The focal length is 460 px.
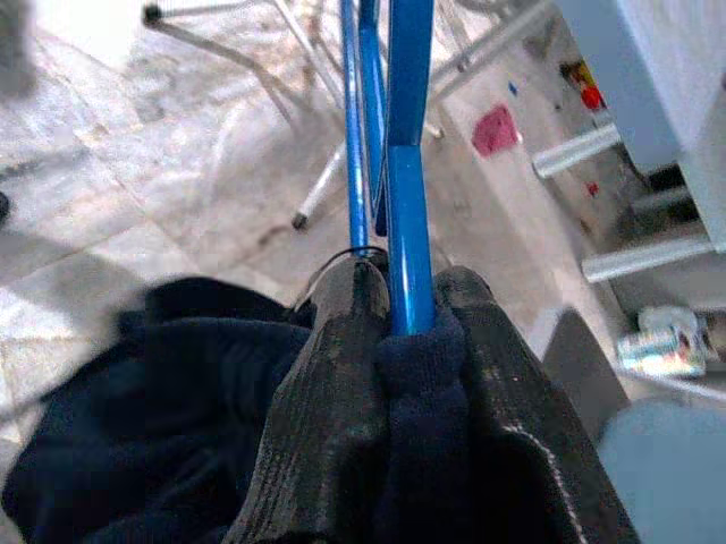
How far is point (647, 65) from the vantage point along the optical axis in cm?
38.6

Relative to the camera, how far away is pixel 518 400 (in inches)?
2.26

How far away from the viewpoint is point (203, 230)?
881 millimetres

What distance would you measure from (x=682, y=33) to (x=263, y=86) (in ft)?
2.623

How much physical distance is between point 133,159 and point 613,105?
0.774 m

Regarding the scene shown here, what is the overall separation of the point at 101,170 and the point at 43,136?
0.097 m

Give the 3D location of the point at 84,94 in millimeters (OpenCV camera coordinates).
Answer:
(-492, -311, 815)

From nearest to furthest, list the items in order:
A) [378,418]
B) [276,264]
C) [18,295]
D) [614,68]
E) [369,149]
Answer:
[378,418], [369,149], [614,68], [18,295], [276,264]

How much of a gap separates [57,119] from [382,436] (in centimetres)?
93.5

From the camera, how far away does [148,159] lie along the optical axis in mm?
853

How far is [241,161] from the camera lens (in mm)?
957

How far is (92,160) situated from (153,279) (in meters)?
0.232

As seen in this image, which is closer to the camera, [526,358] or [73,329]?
[526,358]

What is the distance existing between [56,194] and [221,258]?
0.944 feet

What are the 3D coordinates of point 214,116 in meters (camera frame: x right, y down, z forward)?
(-0.302, -0.316, 0.946)

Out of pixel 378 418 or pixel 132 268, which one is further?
pixel 132 268

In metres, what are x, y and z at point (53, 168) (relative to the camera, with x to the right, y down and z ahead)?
(-0.511, -0.168, 0.764)

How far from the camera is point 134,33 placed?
0.889 metres

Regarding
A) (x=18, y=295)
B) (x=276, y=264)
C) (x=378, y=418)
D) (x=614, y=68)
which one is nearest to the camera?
(x=378, y=418)

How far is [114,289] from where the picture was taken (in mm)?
775

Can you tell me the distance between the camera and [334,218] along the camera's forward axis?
1.057 m

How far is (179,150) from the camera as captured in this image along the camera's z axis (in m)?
0.891

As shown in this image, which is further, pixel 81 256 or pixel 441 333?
pixel 81 256
